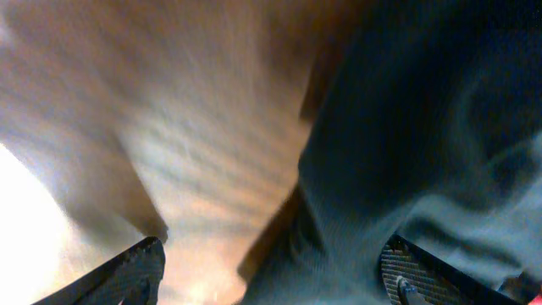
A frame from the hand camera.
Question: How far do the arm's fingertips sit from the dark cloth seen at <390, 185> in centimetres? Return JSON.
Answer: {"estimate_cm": 4.8}

